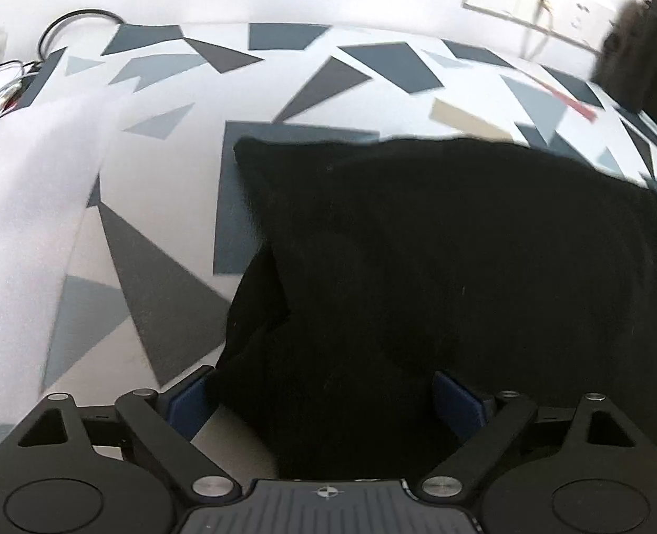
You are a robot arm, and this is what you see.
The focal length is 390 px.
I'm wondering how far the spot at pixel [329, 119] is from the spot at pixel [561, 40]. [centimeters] I'd say 49 centimeters.
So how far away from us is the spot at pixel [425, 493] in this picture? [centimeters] The depth is 6 centimeters.
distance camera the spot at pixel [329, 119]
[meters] The camera is 0.31 meters from the spot at pixel [329, 119].
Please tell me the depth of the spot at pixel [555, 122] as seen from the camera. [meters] Approximately 0.38 meters.
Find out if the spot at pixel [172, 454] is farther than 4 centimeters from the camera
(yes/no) yes
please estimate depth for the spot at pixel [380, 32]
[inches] Close to 18 inches.
